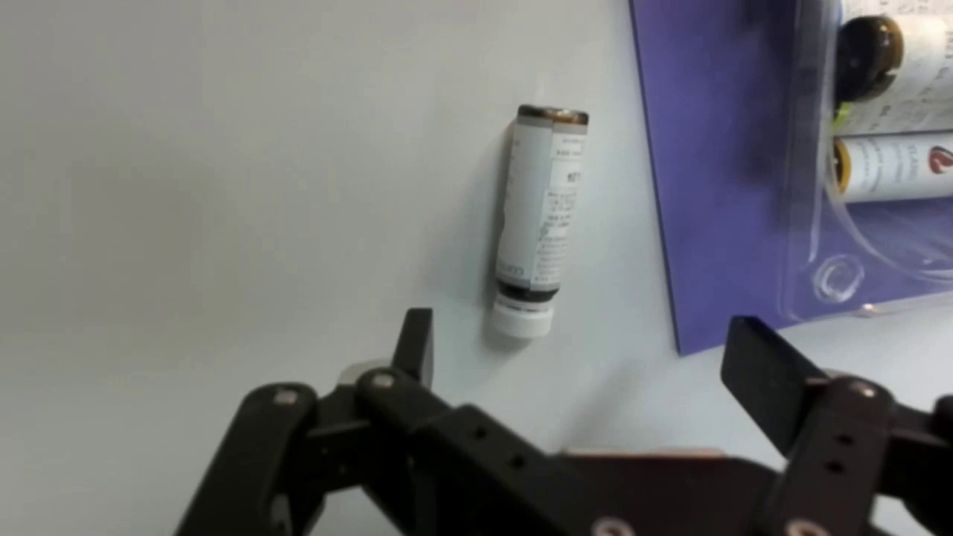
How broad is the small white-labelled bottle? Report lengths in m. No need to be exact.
The estimated width of the small white-labelled bottle is 0.02 m.
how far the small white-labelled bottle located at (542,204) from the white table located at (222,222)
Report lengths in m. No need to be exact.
The actual distance between the small white-labelled bottle and the white table is close to 0.11 m.
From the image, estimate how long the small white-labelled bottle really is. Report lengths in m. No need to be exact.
At full length, the small white-labelled bottle measures close to 0.08 m.
